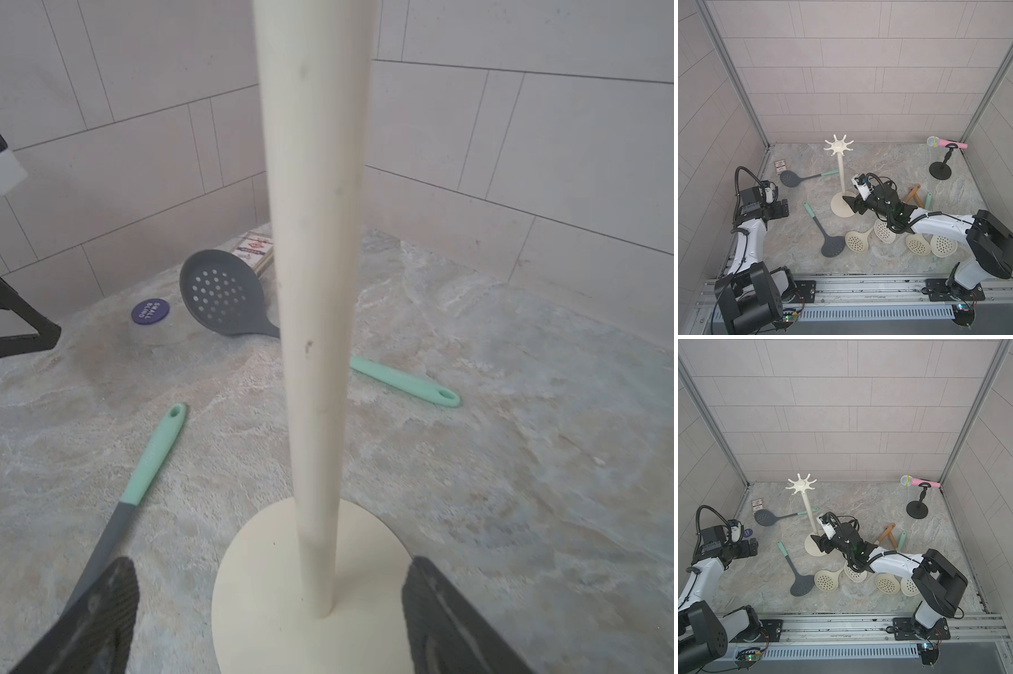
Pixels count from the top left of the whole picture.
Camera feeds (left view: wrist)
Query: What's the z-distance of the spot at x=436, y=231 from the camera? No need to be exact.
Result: 55 cm
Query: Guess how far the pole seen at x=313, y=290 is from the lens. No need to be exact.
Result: 8 cm
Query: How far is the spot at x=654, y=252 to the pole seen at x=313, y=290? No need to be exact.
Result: 46 cm
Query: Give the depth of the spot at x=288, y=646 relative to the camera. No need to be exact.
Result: 23 cm
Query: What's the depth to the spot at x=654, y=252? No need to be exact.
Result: 43 cm
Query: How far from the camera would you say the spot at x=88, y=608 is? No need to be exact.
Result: 6 cm
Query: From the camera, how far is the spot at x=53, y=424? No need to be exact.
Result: 34 cm
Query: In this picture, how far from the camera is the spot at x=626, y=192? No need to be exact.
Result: 42 cm
